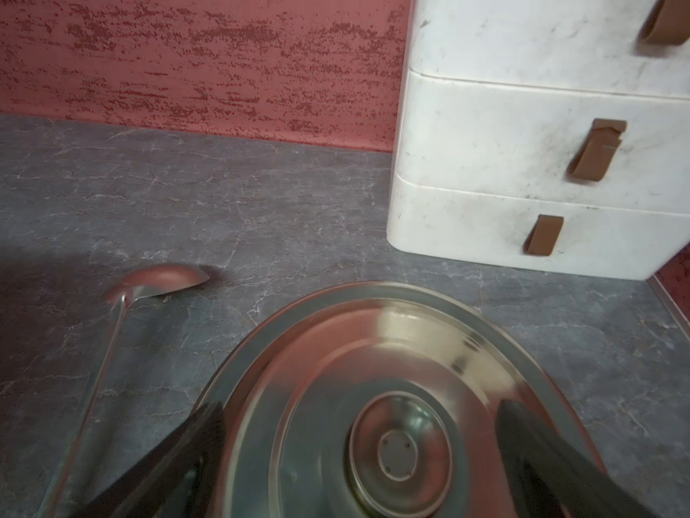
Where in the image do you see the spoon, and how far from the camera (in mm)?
[101, 372], 219 mm

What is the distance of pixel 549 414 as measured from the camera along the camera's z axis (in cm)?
19.7

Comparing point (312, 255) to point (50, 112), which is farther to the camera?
point (50, 112)

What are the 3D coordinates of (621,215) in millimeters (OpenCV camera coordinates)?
(226, -33, 227)

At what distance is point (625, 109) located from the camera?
0.18 meters

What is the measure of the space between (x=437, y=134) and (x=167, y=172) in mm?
349

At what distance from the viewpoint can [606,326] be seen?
0.24 m

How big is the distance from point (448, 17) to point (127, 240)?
1.106ft

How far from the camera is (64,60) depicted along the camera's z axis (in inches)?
17.94

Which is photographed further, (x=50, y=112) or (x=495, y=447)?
(x=50, y=112)

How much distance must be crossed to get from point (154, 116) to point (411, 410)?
57.0cm

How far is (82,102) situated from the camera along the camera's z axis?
500 millimetres

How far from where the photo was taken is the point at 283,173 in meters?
0.39

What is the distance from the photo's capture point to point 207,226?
0.32 meters

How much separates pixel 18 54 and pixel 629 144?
2.573ft

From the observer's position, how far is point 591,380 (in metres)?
0.21

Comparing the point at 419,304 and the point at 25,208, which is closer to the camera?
the point at 419,304

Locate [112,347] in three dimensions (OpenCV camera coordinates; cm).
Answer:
(-17.9, 6.3, 23.2)
